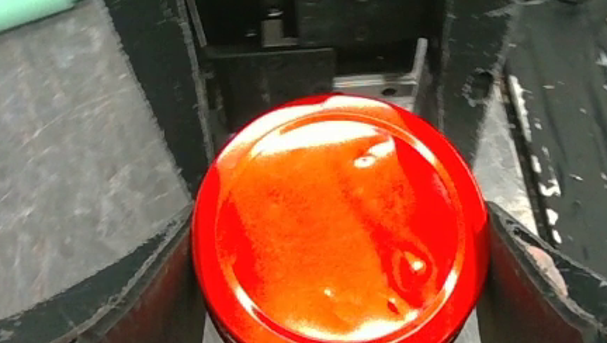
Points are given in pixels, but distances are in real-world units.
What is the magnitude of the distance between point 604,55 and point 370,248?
324 mm

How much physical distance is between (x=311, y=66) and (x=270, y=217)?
0.275ft

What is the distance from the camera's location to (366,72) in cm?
21.0

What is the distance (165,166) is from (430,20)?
282 millimetres

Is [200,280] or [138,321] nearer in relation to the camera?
[138,321]

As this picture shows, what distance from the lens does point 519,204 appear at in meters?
0.36

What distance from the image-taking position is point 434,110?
0.18m

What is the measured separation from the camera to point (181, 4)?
0.495 feet

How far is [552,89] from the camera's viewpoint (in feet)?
1.24

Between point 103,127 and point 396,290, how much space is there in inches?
14.26

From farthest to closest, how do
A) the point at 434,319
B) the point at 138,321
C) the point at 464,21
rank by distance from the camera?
the point at 464,21
the point at 434,319
the point at 138,321

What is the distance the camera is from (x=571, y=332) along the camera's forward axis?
0.262 feet

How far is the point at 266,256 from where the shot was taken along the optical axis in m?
0.12

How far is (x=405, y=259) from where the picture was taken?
122mm

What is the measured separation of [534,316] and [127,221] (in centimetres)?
35.4

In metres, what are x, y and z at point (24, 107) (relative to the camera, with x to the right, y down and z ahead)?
(-0.203, -0.047, 0.459)

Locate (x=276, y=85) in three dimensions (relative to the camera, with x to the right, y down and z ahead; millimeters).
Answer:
(-9, -29, 204)

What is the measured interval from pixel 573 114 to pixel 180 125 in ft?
0.94

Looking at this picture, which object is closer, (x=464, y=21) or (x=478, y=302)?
(x=478, y=302)

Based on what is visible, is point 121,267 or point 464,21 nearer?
point 121,267

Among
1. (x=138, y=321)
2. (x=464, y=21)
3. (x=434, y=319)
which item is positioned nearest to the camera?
(x=138, y=321)

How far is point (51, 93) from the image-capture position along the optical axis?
45.8cm

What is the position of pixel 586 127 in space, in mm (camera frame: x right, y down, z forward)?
(178, -28, 366)
